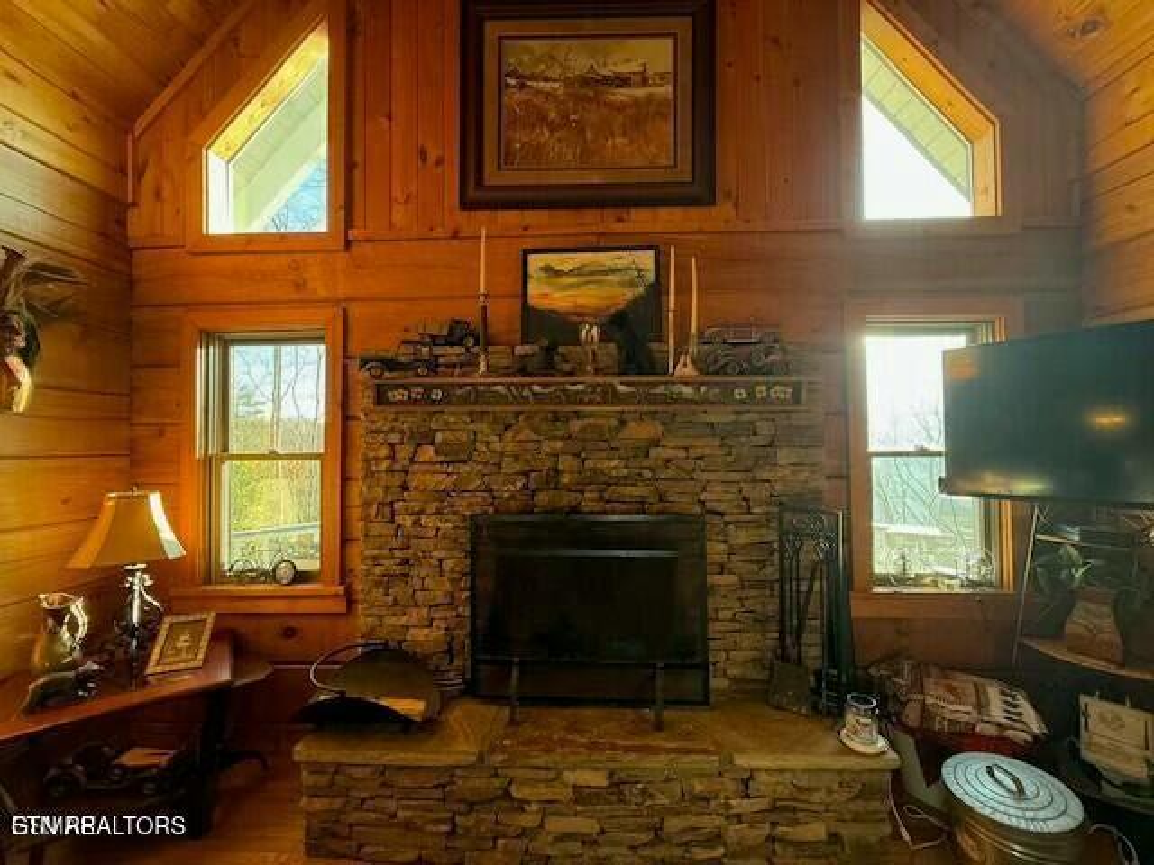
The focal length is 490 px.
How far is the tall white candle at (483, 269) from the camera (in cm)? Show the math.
Opposite edges: (483, 227), (483, 302)
Actual size ≈ 33.8 cm
Size in the image = 302 − 227 = 75 px
Depth = focal length × actual size ÷ size in the image = 490 × 33.8 ÷ 75 = 220.8 cm
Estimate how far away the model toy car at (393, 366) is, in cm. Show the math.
Opposite edges: (358, 366), (438, 366)
Actual size ≈ 36.3 cm
Size in the image = 438 − 358 = 80 px
Depth = focal length × actual size ÷ size in the image = 490 × 36.3 ÷ 80 = 222.3 cm
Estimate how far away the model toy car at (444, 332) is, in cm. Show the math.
Opposite edges: (416, 332), (479, 334)
Actual size ≈ 28.7 cm
Size in the image = √((479 − 416)² + (334 − 332)²) = 63 px
Depth = focal length × actual size ÷ size in the image = 490 × 28.7 ÷ 63 = 223.2 cm
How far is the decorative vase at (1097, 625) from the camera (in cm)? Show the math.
Opposite edges: (1093, 586), (1093, 659)
Actual size ≈ 27.9 cm
Size in the image = 659 − 586 = 73 px
Depth = focal length × actual size ÷ size in the image = 490 × 27.9 ÷ 73 = 187.3 cm
